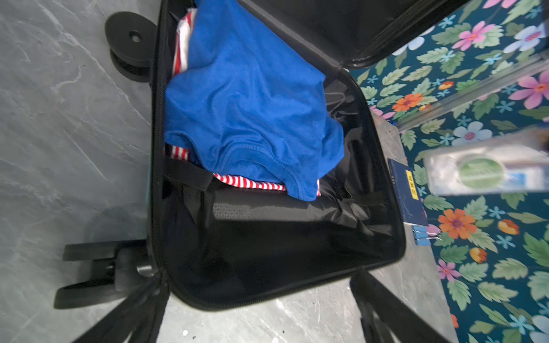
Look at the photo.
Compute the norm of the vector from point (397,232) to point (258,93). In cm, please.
29.7 cm.
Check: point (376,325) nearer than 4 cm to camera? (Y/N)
N.
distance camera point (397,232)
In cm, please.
31.0 cm.
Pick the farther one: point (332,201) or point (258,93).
Point (332,201).
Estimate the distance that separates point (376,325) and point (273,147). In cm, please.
22.1 cm.
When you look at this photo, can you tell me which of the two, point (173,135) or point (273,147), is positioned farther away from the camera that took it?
Point (273,147).
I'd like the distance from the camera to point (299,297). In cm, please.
29.2 cm.
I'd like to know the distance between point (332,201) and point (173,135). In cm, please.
27.1 cm.
